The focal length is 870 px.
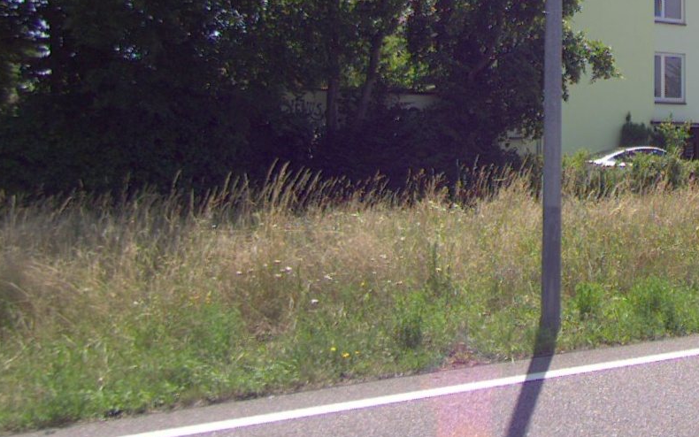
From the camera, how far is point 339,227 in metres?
8.05

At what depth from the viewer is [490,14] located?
20389 mm

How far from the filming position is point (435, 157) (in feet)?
66.5

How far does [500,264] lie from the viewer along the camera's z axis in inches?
298

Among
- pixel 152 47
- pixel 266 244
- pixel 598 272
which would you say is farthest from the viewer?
pixel 152 47

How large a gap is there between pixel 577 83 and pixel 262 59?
13.3 metres

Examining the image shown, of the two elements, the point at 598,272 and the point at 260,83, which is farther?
the point at 260,83

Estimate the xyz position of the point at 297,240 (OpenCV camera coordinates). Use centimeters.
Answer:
(-42, 17, 778)

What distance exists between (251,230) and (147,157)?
36.4 ft

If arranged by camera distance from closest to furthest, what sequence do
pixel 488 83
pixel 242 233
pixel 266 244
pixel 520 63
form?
1. pixel 266 244
2. pixel 242 233
3. pixel 520 63
4. pixel 488 83

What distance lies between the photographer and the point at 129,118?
57.9 feet

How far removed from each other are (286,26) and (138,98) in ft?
10.1

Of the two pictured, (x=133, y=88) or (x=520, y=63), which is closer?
(x=133, y=88)

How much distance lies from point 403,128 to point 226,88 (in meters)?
4.34

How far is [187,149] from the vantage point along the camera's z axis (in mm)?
18249

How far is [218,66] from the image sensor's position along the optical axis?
1724cm

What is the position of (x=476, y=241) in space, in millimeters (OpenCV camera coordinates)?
(1200, 207, 8207)

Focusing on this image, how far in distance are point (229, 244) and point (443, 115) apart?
14.1 m

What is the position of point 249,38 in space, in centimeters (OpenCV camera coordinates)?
(-187, -332, 1710)

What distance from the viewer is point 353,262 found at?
307 inches

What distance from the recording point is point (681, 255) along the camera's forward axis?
8349mm

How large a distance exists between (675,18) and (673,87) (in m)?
2.43

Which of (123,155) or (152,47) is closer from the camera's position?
(152,47)
